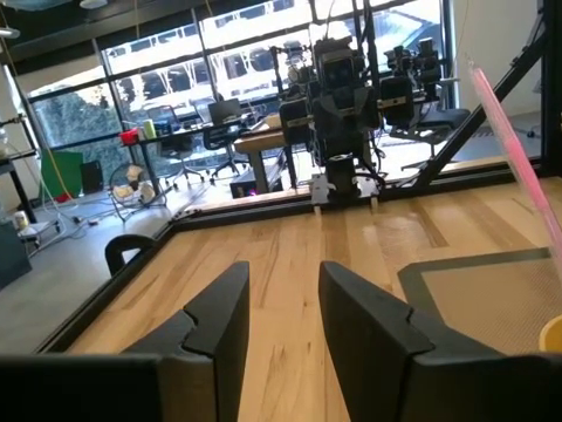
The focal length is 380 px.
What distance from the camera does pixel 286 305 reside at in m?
0.47

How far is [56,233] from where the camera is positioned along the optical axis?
4165 mm

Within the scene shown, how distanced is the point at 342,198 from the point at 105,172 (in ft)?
15.43

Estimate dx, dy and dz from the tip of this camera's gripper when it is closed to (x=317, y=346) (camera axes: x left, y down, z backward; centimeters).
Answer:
(-3.5, 11.8, -27.9)

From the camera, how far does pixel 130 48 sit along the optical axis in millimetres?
4407

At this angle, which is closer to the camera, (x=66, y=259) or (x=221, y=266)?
(x=221, y=266)

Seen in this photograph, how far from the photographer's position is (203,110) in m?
4.45

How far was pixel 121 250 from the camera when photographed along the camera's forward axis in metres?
0.72

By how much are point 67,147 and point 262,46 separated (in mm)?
2792

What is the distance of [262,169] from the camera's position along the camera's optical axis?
7.122 feet

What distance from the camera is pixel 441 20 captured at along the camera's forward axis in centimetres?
360.7

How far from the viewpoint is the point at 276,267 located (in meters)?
0.57

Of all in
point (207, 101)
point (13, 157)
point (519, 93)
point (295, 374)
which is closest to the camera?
point (295, 374)

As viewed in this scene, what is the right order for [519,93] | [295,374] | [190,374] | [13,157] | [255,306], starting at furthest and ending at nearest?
[13,157]
[519,93]
[255,306]
[295,374]
[190,374]

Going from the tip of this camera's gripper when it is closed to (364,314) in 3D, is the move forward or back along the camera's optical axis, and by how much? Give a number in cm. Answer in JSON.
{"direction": "back", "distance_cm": 3.4}

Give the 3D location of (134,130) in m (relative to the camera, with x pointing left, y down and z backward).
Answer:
(1.736, -0.946, -4.353)

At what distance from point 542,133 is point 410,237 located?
33.6 centimetres

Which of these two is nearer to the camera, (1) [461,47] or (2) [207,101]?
(1) [461,47]

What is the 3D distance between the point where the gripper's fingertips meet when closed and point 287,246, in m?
0.53

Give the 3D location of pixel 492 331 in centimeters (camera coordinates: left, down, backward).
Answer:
(-19.5, 11.2, -36.4)

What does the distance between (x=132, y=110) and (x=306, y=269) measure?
181.30 inches

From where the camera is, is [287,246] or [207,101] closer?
[287,246]

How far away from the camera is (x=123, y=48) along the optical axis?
4.41 m

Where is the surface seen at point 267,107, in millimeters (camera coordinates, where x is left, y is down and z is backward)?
(163, -1192, -4381)

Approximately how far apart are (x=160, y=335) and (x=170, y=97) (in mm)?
4801

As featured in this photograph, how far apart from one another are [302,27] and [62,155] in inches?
132.62

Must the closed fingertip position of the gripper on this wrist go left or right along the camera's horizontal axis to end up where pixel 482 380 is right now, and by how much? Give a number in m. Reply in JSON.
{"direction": "right", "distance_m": 0.021}
